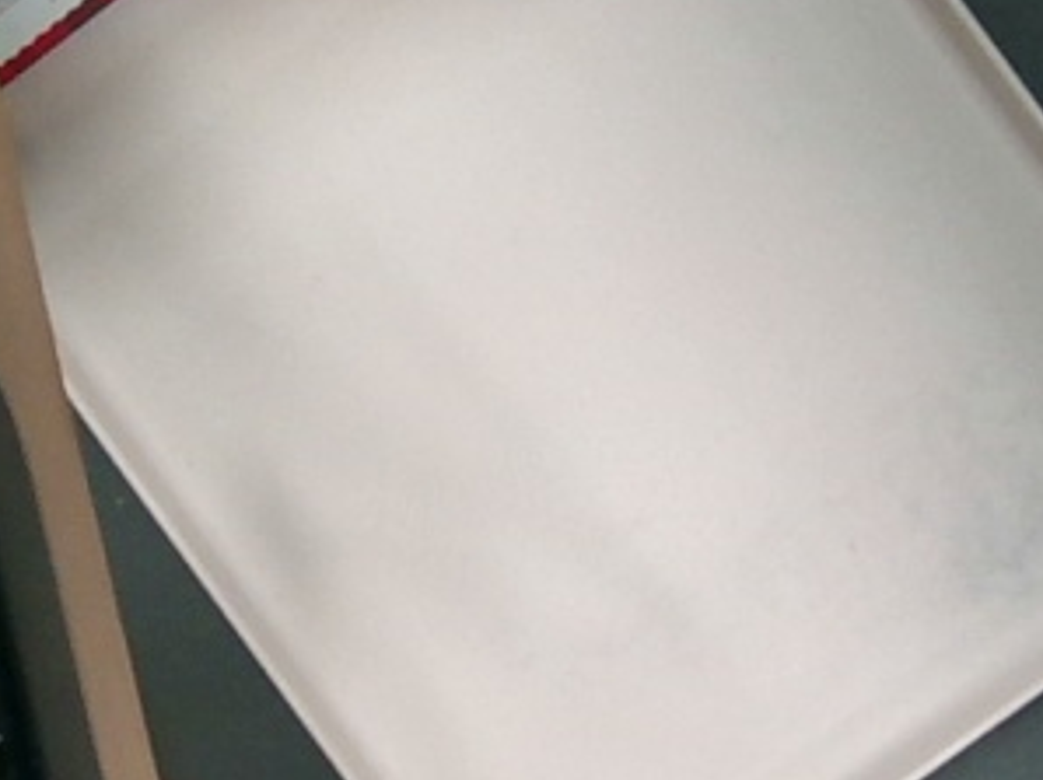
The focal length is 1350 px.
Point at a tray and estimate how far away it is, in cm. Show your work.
Location: (596, 313)
Edge pixels: (219, 599), (987, 42)
Size in the image = sqrt((987 - 219)^2 + (599 - 42)^2) = 949 px
Real size: about 26.9 cm
Depth = focal length * real size / size in the image = 1350 * 26.9 / 949 = 38.3 cm
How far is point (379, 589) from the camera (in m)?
0.39
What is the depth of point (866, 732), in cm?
38.6
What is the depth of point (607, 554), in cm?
38.8
